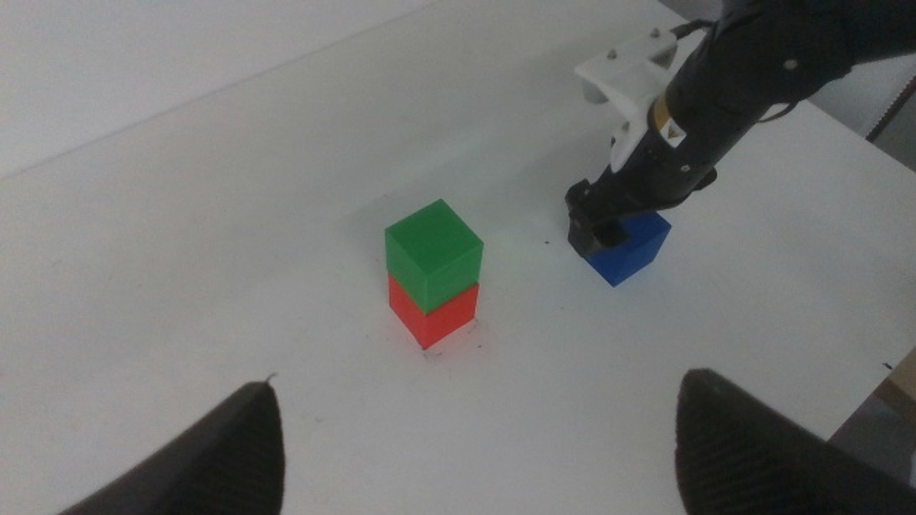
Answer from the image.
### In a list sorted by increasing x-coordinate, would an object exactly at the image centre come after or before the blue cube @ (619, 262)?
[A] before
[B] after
A

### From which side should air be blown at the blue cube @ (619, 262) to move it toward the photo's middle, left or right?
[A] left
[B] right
B

